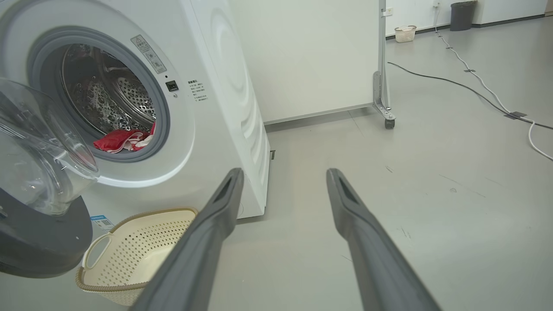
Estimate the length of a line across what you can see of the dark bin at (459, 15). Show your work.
Physical size ≈ 22.4 cm
Edge pixels: (451, 15), (473, 16)
Size in the image = sqrt((473 - 451)^2 + (16 - 15)^2) = 22 px
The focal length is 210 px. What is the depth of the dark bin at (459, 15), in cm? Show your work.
Distance from the camera = focal length * physical size / size in the image = 210 * 22.4 / 22 = 213.8 cm
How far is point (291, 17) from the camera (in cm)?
84.1
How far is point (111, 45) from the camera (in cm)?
39.2
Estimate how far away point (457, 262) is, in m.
0.451
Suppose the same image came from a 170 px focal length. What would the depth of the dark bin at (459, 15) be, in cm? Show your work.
Distance from the camera = focal length * physical size / size in the image = 170 * 22.4 / 22 = 173.1 cm
